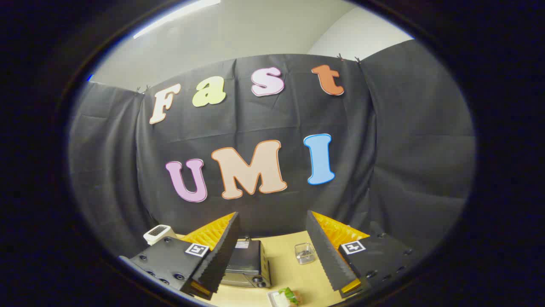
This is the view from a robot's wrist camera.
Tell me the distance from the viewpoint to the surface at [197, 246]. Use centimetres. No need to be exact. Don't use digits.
Six centimetres.
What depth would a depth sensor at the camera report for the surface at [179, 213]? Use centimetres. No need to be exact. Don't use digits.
Seventy-one centimetres.
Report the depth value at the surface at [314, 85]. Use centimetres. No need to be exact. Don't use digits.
Seventy-two centimetres.
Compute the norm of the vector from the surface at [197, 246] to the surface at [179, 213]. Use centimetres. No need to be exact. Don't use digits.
Ninety-five centimetres.
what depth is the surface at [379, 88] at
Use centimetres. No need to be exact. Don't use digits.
Sixty-three centimetres.
